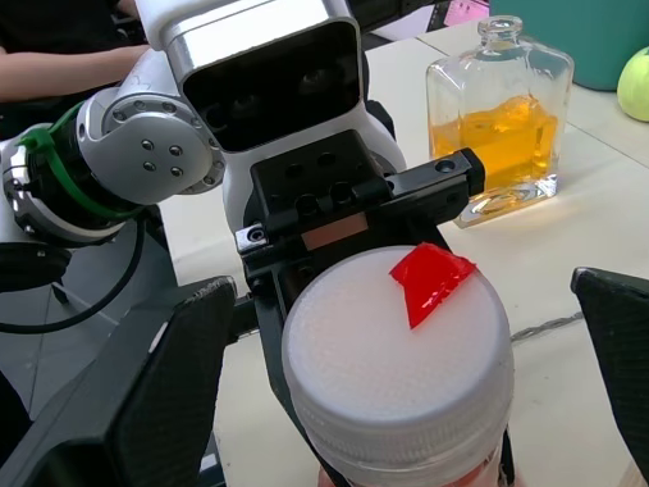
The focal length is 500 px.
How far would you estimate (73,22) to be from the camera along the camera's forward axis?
41.89 inches

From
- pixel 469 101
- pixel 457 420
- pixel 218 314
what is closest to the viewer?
pixel 457 420

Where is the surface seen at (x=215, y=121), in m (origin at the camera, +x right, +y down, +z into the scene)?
(-0.025, -0.029, 0.120)

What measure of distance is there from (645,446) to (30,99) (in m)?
1.101

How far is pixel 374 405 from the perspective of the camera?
0.070 meters

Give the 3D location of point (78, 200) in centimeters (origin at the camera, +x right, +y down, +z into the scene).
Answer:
(-11.5, -2.0, 24.4)

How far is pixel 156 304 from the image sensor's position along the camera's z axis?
0.266ft

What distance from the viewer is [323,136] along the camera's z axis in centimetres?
14.2

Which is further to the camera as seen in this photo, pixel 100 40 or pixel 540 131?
pixel 100 40

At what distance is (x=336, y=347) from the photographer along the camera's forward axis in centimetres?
7.7

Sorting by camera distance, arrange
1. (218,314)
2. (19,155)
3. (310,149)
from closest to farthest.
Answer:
1. (218,314)
2. (310,149)
3. (19,155)

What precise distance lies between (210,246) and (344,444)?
35.3 cm

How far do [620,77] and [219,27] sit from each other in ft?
1.648

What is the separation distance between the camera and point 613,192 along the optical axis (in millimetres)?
382

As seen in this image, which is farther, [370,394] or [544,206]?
[544,206]

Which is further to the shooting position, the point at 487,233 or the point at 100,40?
the point at 100,40

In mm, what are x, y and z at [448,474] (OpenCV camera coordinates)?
(19, 36, 77)

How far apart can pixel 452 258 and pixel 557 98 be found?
0.306 metres

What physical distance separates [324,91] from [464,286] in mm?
64

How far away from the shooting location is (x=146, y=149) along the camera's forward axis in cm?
21.9

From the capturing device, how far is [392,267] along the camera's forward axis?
85 mm

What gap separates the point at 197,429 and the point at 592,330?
0.076 metres

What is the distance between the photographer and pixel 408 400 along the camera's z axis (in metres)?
0.070
